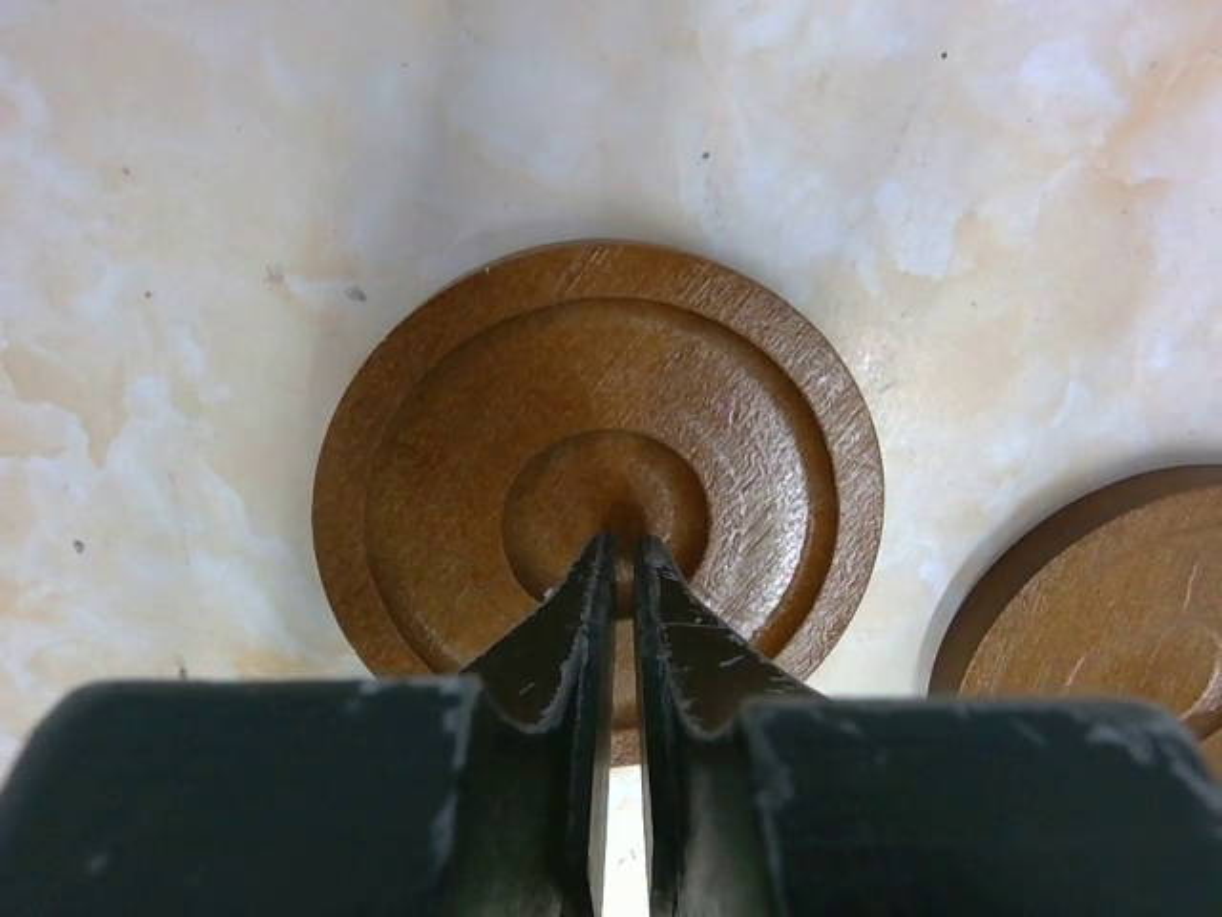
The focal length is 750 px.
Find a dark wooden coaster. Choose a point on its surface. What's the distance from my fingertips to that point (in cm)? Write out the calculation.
Where the fingertips would meet: at (625, 556), depth ≈ 14.9 cm
Dark wooden coaster: at (587, 386), depth ≈ 13.5 cm
Ahead = object depth − fingertip depth = 13.5 − 14.9 = -1.4 cm
Right of the fingertips ≈ -0.7 cm
Down from the fingertips ≈ -3.2 cm
Straight-line distance = √(ahead² + right² + down²) = √((-1.4)² + (-0.7)² + (-3.2)²) = 3.6 cm
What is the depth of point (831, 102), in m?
0.131
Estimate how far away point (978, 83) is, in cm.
13.2
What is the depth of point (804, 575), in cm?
15.3
